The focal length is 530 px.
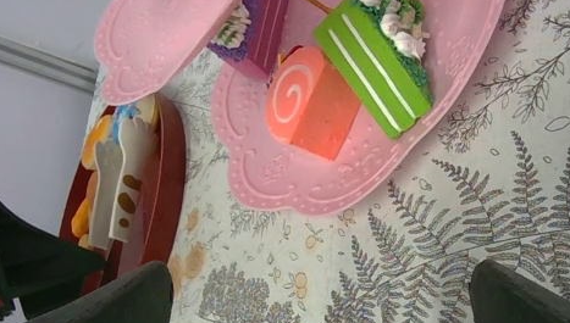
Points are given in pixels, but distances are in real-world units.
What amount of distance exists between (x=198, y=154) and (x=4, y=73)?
0.499m

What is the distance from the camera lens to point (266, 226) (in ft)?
1.181

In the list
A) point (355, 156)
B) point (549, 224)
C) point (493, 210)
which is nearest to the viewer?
point (549, 224)

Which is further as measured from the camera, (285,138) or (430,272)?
(285,138)

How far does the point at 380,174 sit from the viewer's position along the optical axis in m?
0.260

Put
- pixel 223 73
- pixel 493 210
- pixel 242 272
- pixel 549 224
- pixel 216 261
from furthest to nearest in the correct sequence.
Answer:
pixel 223 73 → pixel 216 261 → pixel 242 272 → pixel 493 210 → pixel 549 224

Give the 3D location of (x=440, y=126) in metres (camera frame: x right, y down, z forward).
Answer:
(0.077, -0.017, 0.261)

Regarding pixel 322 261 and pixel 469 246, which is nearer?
pixel 469 246

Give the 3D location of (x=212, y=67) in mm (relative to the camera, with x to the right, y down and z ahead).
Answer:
(-65, -86, 504)

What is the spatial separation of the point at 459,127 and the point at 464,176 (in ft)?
0.083

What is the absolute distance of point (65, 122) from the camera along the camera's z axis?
86.1cm

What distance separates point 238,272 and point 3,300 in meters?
0.195

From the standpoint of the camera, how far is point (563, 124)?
0.681ft

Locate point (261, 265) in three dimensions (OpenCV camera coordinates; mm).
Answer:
(-15, 70, 351)

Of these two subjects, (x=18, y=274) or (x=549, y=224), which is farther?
(x=18, y=274)

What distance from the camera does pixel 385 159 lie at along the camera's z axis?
0.268m

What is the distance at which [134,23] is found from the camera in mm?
328

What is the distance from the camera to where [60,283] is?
473 mm

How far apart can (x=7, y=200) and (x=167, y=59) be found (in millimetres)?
622

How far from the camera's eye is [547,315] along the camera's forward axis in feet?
0.311

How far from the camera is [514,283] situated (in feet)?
0.380

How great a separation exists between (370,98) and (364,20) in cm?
3.8

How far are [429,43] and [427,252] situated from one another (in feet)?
0.360
